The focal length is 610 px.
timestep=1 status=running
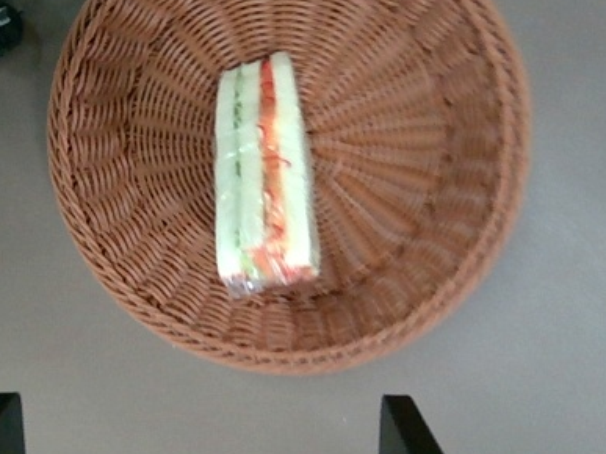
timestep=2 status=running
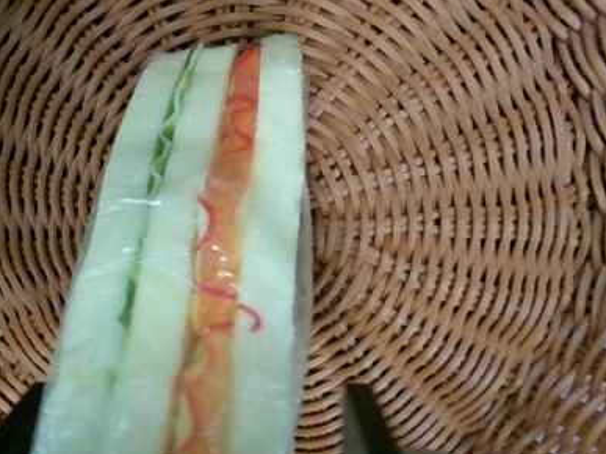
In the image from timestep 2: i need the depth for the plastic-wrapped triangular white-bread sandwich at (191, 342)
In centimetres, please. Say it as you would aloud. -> thirteen centimetres
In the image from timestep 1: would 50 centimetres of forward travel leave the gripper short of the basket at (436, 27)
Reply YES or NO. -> NO
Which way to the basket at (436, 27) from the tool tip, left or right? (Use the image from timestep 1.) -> right
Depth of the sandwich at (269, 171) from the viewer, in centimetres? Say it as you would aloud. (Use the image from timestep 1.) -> thirty-four centimetres
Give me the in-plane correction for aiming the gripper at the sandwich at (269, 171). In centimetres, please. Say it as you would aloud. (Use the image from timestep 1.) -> right: two centimetres / up: four centimetres
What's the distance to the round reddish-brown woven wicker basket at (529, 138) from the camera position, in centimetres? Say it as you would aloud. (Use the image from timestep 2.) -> nineteen centimetres
